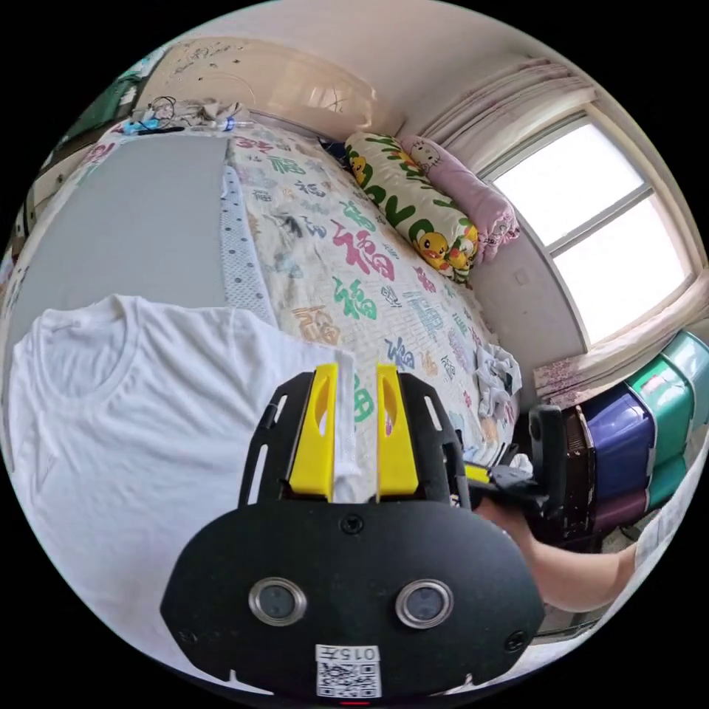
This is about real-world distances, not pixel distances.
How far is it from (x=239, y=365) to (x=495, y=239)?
144.8 cm

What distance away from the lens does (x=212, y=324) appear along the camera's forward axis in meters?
0.266

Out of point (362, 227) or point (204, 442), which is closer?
point (204, 442)

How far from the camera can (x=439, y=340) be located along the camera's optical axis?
69.2cm

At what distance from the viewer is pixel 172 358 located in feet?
0.663

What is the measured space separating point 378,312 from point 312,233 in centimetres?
28.7

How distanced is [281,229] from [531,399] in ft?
6.191

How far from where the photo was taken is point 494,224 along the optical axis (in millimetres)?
844

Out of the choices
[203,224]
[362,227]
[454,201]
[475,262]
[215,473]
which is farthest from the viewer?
[475,262]

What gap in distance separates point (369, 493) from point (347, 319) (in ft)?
1.164

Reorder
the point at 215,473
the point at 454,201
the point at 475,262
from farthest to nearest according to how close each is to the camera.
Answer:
the point at 475,262, the point at 454,201, the point at 215,473

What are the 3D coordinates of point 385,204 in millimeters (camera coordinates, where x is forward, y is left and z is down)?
(937, -158, -863)

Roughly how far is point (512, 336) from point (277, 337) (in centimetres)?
169.1

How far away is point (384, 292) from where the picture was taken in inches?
23.48

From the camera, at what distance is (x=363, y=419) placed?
379 millimetres

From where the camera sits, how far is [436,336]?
69.6cm

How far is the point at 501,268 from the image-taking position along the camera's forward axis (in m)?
1.275

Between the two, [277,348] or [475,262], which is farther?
[475,262]

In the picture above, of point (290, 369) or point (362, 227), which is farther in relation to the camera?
point (362, 227)

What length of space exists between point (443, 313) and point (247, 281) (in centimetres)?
76.5

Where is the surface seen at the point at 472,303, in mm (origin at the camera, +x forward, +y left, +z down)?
(1313, -824, -412)

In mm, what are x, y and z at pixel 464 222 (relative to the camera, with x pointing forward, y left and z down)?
(838, -551, -714)

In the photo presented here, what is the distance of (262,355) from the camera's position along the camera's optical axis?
11.98 inches
